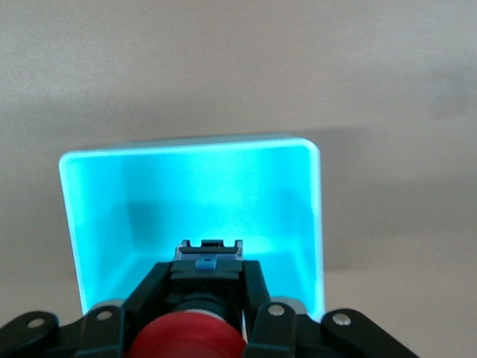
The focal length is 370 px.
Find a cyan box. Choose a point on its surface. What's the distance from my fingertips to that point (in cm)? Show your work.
Where the fingertips would meet: at (206, 281), depth ≈ 16.4 cm
Cyan box: at (138, 198), depth ≈ 28.6 cm
Forward = object depth - fingertip depth = 28.6 - 16.4 = 12.2 cm
Right of the fingertips ≈ -6.0 cm
Down from the fingertips ≈ -1.8 cm
Total distance = sqrt(forward^2 + right^2 + down^2) = sqrt(12.2^2 + (-6.0)^2 + (-1.8)^2) = 13.7 cm
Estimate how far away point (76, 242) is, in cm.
22.2
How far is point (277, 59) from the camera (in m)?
0.26
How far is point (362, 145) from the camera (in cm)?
26.8
